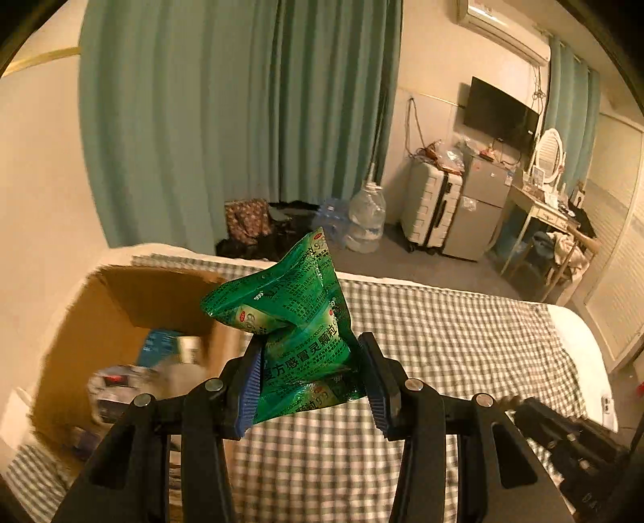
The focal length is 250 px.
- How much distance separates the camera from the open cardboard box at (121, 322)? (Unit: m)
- roughly 0.31 m
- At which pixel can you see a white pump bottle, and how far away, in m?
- I can't spot any white pump bottle.
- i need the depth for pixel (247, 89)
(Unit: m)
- roughly 1.17 m
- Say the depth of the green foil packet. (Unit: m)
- roughly 0.10 m
